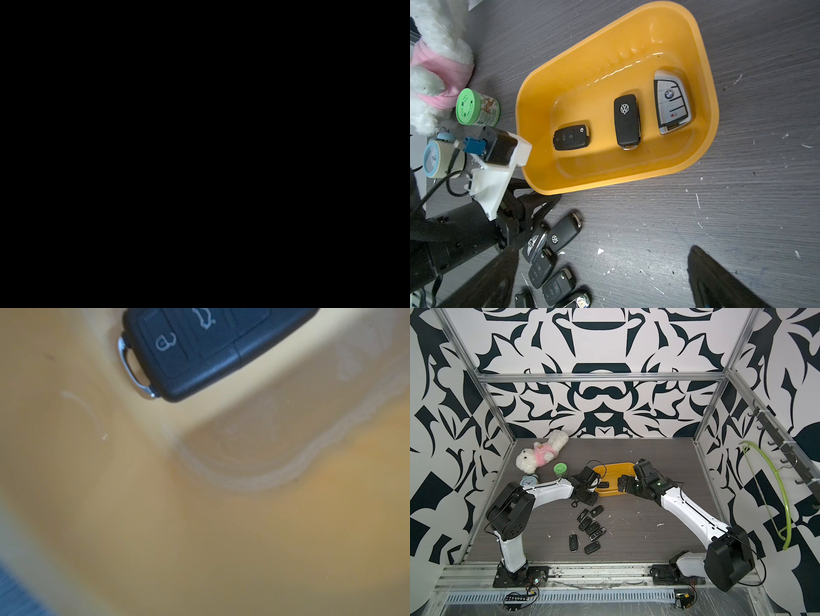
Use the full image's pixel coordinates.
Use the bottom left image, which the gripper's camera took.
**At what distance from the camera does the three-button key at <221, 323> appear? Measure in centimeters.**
Roughly 6.7 cm from the viewpoint.

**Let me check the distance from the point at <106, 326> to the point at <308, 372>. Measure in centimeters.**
Somewhere around 7.4 cm.

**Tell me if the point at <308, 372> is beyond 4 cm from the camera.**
Yep

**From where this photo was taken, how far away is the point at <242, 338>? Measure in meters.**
It's about 0.069 m away.

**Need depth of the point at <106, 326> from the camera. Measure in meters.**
Estimated at 0.076 m.

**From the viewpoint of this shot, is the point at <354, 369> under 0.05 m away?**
Nope

